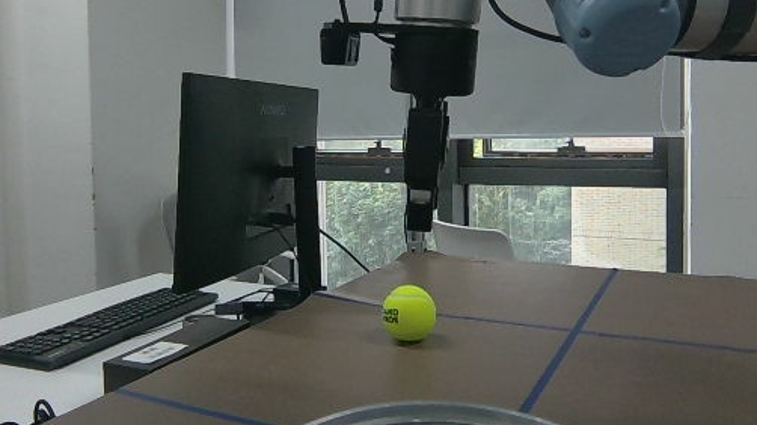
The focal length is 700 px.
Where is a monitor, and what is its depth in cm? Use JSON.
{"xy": [248, 131], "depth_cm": 115.6}
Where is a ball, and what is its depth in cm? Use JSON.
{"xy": [409, 308], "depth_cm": 86.5}
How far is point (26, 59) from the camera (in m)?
2.34
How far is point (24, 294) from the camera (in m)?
2.39
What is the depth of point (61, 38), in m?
2.28
